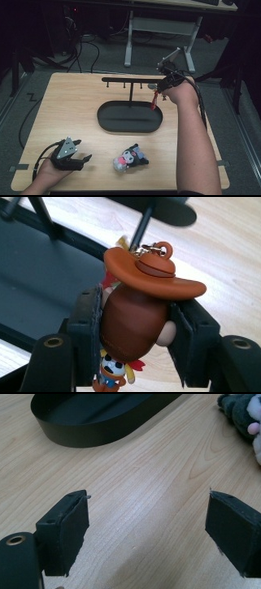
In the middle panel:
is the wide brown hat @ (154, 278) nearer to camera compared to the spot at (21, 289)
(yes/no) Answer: Yes
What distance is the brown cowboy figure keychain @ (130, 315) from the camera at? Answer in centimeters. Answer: Approx. 8.5 centimeters
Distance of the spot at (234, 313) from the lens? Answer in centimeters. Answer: Approx. 32.7 centimeters
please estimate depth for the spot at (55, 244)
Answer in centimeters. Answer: Approx. 29.5 centimeters
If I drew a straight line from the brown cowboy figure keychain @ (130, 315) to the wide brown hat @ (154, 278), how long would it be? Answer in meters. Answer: Approx. 0.017 meters
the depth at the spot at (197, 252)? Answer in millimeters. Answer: Approx. 328 millimeters
